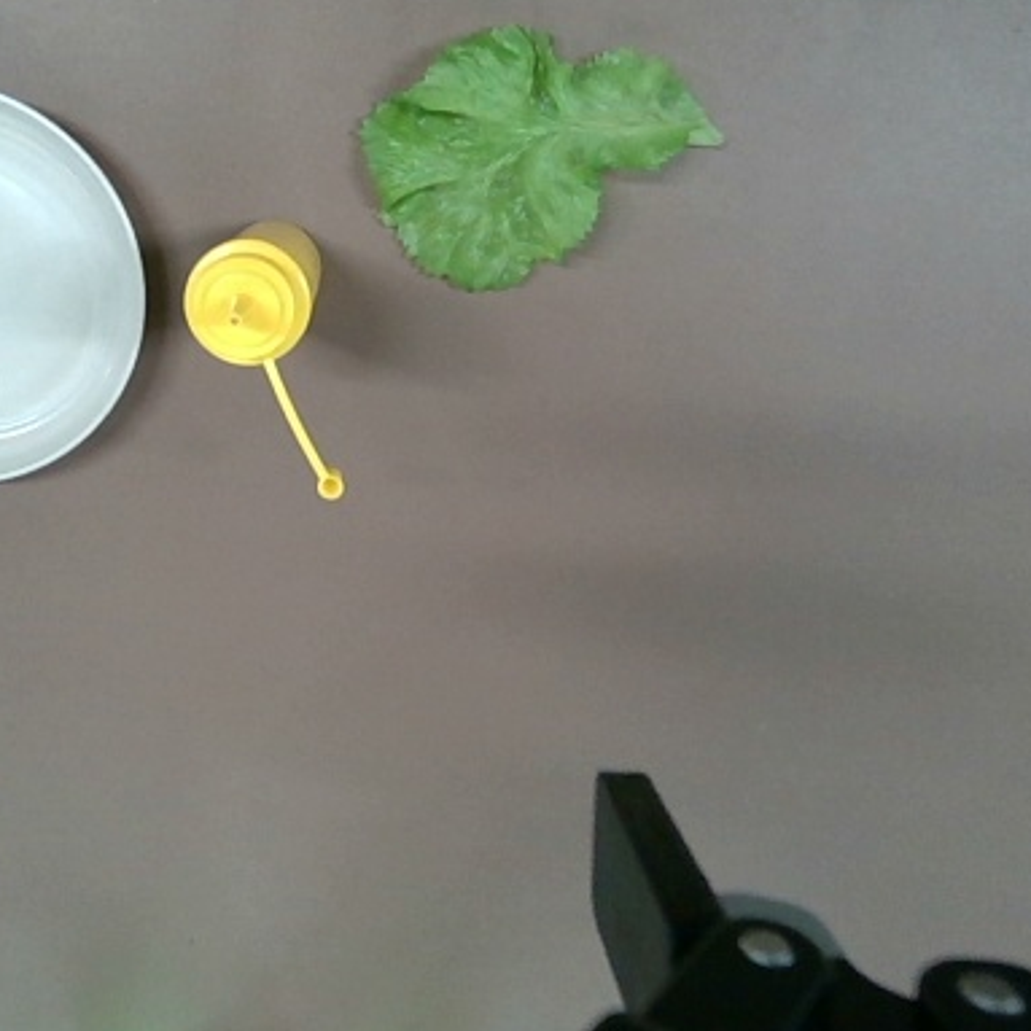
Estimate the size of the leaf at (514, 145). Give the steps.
Actual size: about 14.4 cm
Edge pixels: (396, 233), (638, 54)
Apparent size = sqrt((638 - 396)^2 + (233 - 54)^2) = 301 px
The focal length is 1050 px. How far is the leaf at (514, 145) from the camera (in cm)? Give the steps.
Depth = focal length * actual size / apparent size = 1050 * 14.4 / 301 = 50.2 cm
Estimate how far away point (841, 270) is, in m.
0.527
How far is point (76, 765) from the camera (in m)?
0.597
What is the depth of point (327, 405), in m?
0.544
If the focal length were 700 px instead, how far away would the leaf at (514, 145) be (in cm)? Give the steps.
Depth = focal length * actual size / apparent size = 700 * 14.4 / 301 = 33.5 cm
